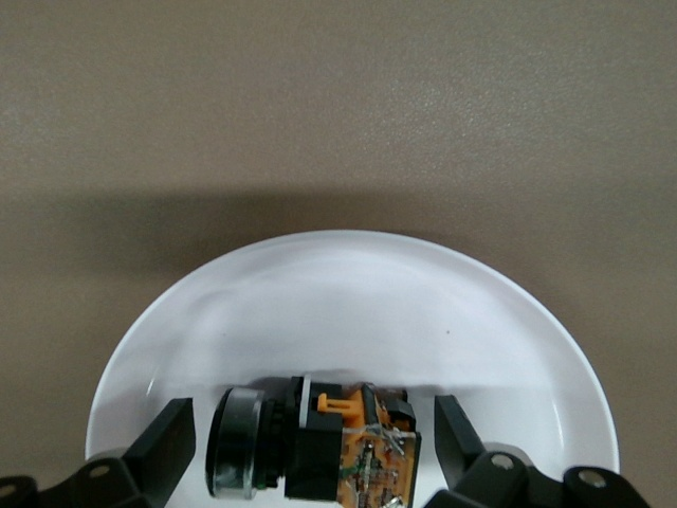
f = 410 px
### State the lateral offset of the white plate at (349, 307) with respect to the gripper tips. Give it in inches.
Right 0.5in

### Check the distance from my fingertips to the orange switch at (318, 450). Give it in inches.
Approx. 1.4in

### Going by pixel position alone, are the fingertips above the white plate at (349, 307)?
No

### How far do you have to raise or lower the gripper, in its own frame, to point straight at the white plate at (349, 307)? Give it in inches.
Up 1.7in

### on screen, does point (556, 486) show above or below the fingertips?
Below

